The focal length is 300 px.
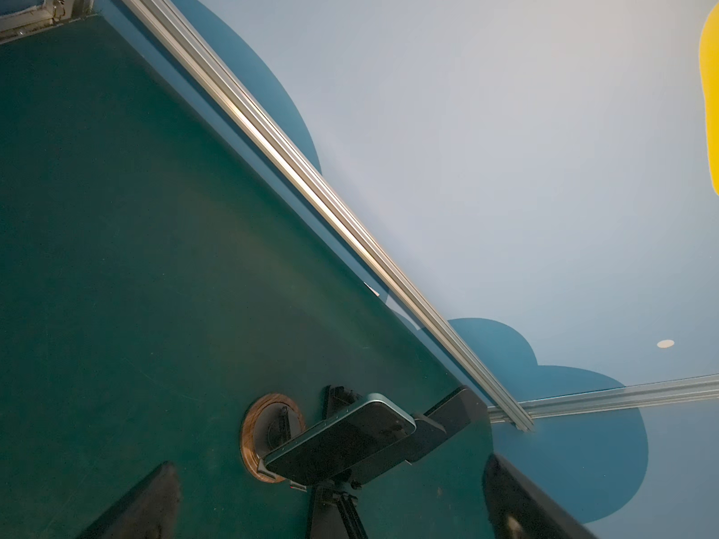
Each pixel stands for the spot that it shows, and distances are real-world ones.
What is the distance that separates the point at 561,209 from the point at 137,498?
0.568 metres

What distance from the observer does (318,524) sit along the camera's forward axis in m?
0.335

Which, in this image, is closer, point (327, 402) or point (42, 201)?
point (42, 201)

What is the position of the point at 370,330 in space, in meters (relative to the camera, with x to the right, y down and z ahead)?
(0.019, 0.115, 0.586)

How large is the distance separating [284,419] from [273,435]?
21 millimetres

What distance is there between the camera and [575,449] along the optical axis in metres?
0.759

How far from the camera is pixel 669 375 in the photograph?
702 millimetres

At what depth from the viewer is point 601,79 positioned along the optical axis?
15.16 inches

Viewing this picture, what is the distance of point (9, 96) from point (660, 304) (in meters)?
0.935

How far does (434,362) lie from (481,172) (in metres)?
0.442

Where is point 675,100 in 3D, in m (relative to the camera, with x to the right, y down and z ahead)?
(0.346, -0.173, 0.391)

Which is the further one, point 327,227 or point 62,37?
point 327,227

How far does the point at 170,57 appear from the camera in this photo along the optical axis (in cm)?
40.6

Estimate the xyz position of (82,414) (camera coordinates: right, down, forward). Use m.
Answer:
(-0.228, 0.110, 0.217)

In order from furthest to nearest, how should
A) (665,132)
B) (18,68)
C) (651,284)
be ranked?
(651,284) > (665,132) > (18,68)

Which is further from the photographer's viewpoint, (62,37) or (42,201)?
(62,37)

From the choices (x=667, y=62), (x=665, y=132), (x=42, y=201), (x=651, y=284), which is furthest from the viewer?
(x=651, y=284)

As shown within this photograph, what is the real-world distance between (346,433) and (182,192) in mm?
332

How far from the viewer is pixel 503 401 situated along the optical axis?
79.5 centimetres

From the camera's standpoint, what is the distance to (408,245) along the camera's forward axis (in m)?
0.571

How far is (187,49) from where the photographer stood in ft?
1.167

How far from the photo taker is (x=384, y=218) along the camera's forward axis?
53.9cm

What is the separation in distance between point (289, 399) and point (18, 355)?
0.259 meters
